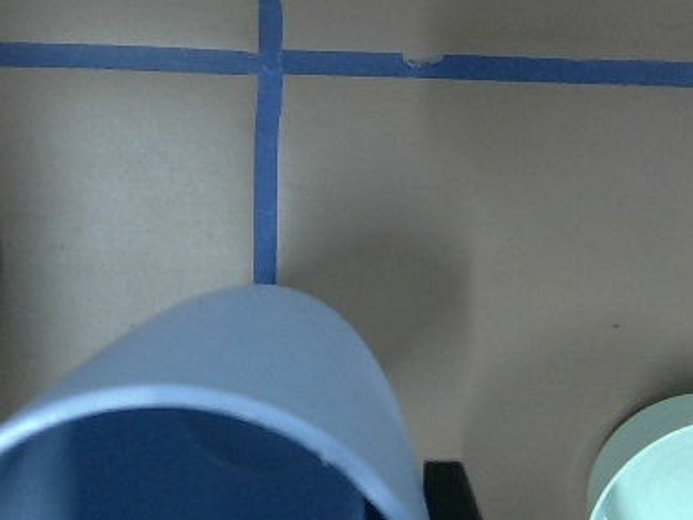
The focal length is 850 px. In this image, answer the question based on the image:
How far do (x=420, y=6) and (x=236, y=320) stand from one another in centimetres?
17.8

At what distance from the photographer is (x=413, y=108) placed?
0.347 meters

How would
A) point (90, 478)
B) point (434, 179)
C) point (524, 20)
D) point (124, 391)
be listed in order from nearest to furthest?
1. point (124, 391)
2. point (90, 478)
3. point (524, 20)
4. point (434, 179)

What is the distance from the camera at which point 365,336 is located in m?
0.379

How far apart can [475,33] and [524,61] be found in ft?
0.075

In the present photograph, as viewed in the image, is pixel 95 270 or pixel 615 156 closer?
pixel 615 156

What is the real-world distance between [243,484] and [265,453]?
10 mm

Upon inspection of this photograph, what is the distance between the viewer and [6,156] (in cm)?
36.2

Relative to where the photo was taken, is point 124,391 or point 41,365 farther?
point 41,365

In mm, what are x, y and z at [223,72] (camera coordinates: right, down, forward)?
(-51, -78, 347)

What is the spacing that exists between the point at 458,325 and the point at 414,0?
140 millimetres

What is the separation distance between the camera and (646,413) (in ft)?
1.223

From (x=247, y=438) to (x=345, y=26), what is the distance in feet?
0.587

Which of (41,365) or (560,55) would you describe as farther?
(41,365)

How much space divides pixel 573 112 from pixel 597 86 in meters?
0.014

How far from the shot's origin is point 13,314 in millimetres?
385

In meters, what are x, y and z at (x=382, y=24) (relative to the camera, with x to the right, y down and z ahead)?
(0.014, -0.095, 0.337)

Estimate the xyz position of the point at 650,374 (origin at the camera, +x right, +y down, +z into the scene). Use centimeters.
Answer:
(13.4, 5.0, 37.6)

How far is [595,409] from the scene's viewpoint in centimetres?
38.2

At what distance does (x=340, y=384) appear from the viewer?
0.571 feet

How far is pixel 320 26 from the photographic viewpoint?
1.112ft

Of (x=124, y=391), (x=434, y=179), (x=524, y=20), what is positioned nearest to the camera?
(x=124, y=391)

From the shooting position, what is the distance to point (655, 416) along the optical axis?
0.362m
